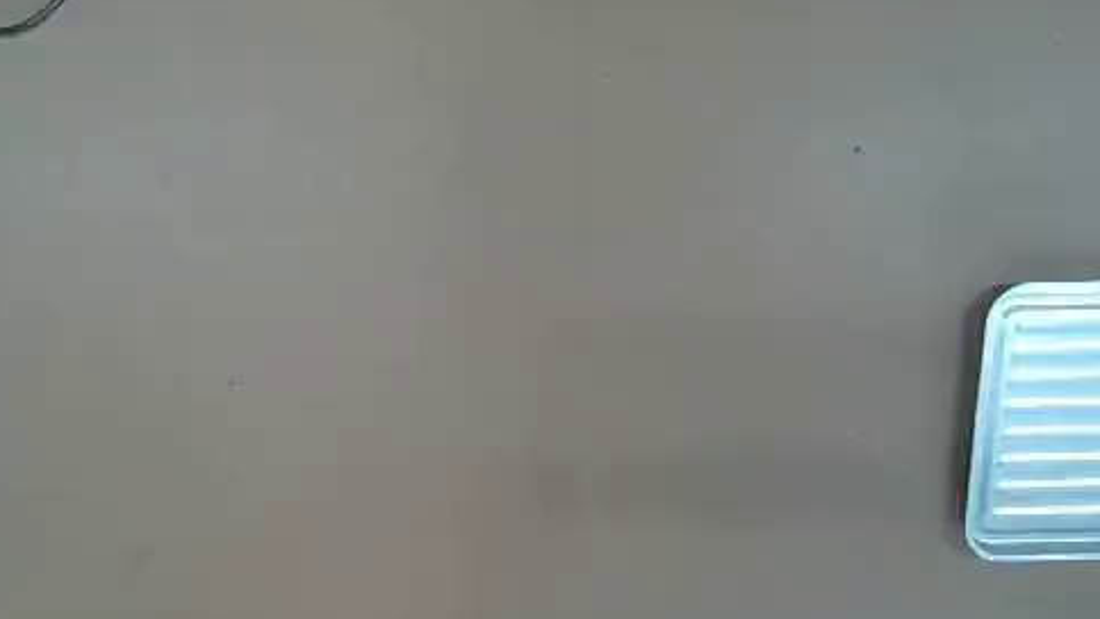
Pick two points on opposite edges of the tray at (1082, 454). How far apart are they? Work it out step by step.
True size ≈ 20.0 cm
Opposite edges: (1068, 283), (1068, 560)
Size in the image = 560 - 283 = 277 px
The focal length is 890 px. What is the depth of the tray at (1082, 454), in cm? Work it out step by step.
Distance from the camera = focal length * true size / size in the image = 890 * 20.0 / 277 = 64.3 cm
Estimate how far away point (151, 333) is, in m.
0.62
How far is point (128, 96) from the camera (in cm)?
58.4
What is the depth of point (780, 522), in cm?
64.3
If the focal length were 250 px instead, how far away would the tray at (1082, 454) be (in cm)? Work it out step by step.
Distance from the camera = focal length * true size / size in the image = 250 * 20.0 / 277 = 18.1 cm
